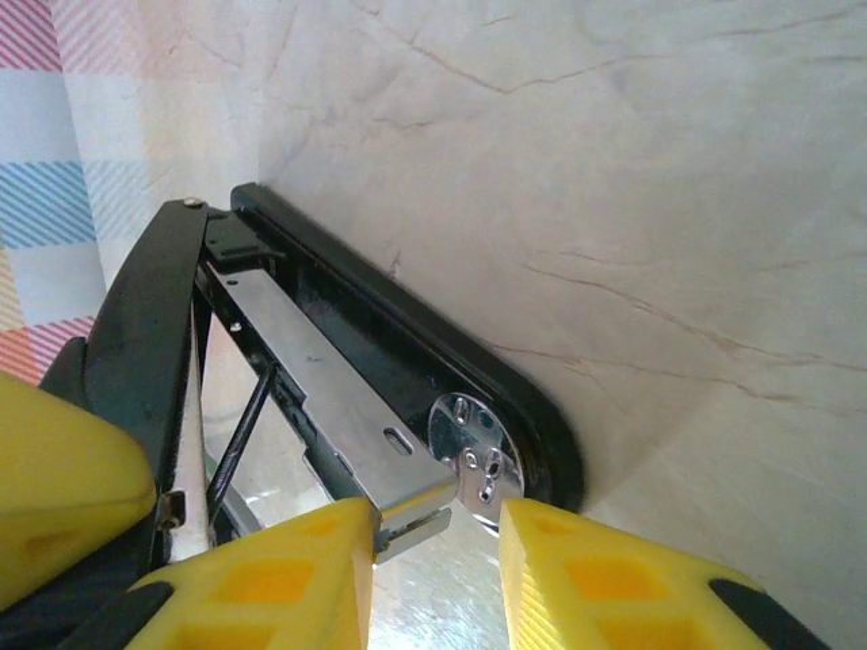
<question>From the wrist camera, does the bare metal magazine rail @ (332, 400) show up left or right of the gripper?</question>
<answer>left</answer>
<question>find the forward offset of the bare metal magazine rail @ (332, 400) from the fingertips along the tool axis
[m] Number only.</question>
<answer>0.027</answer>
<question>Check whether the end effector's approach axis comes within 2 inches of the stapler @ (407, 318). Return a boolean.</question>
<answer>true</answer>
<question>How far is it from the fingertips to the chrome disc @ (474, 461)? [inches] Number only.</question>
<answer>0.8</answer>
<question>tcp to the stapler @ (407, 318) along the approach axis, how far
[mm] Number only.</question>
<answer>43</answer>
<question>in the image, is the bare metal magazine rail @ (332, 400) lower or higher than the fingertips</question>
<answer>higher</answer>
